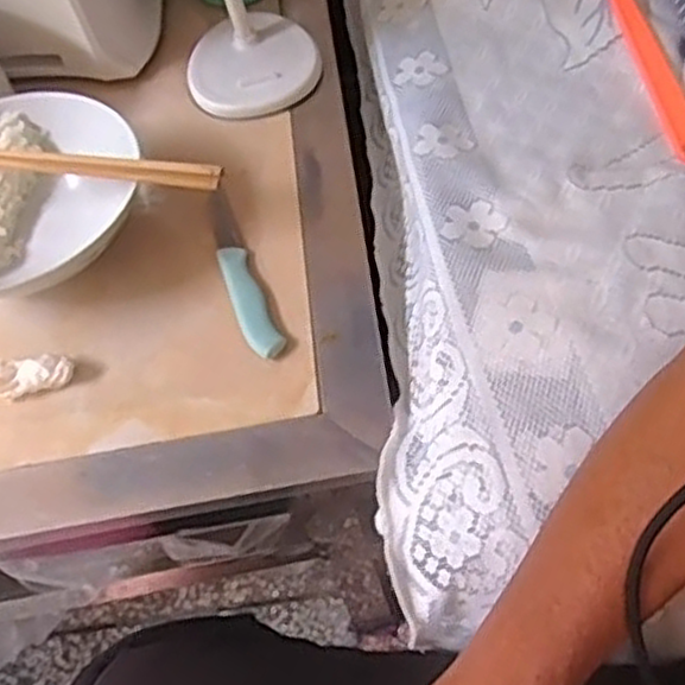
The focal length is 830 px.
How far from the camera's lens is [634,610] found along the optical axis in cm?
35.6

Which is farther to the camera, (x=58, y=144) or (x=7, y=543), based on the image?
(x=58, y=144)

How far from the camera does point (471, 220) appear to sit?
49.8 cm

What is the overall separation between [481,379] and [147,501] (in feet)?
0.612

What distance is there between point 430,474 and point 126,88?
1.260ft

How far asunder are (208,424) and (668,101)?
14.46 inches

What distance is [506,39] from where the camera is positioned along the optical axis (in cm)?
60.0

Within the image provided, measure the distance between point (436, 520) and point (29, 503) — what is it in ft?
0.710

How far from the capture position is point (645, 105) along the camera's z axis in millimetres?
545

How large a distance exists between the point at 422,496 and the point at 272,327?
0.138 meters

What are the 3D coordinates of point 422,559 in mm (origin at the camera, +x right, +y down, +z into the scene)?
(41, 103, 420)

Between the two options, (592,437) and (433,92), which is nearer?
(592,437)

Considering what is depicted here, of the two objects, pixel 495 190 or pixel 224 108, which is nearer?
pixel 495 190

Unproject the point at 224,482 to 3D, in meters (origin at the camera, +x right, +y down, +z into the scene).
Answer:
(-0.060, 0.071, 0.466)

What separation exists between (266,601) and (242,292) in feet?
1.791

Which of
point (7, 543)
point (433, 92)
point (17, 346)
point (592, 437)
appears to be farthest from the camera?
point (433, 92)

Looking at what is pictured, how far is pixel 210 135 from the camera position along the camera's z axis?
591mm

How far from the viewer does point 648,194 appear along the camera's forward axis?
486 mm

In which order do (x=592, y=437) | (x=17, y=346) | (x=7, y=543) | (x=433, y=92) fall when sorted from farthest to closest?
(x=433, y=92) > (x=17, y=346) > (x=7, y=543) > (x=592, y=437)

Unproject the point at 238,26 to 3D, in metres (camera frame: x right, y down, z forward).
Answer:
(-0.077, -0.238, 0.613)

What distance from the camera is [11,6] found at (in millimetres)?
581

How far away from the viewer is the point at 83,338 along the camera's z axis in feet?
1.713

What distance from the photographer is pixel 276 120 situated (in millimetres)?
592
